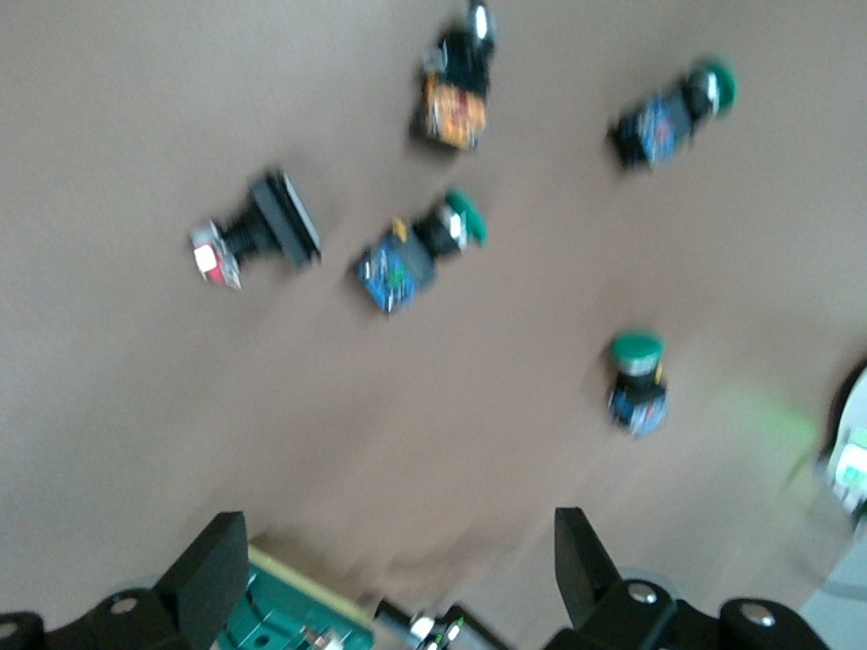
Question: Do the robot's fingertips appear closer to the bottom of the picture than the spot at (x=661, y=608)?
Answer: No.

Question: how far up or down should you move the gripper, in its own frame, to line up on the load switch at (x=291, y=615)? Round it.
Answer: 0.14 meters down.

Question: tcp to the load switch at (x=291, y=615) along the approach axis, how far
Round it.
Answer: 0.15 meters.

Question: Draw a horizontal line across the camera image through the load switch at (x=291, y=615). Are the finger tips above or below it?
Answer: Above.

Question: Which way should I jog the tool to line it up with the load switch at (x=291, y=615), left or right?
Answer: Left.

